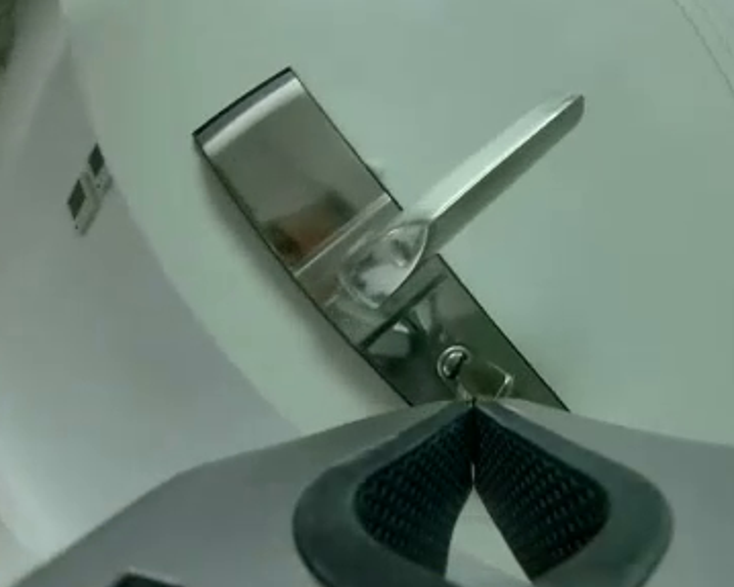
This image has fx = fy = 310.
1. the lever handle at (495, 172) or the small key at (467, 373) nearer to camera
The lever handle is in front.
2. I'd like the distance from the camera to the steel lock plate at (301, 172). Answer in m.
The camera is 0.164 m from the steel lock plate at (301, 172).
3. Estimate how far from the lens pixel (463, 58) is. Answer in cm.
Depth: 16.2 cm.
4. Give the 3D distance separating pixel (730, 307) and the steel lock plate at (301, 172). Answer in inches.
Just about 15.4 in.
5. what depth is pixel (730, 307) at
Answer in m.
Its depth is about 0.168 m.
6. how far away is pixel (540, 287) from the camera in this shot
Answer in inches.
It's roughly 6.9 in from the lens.
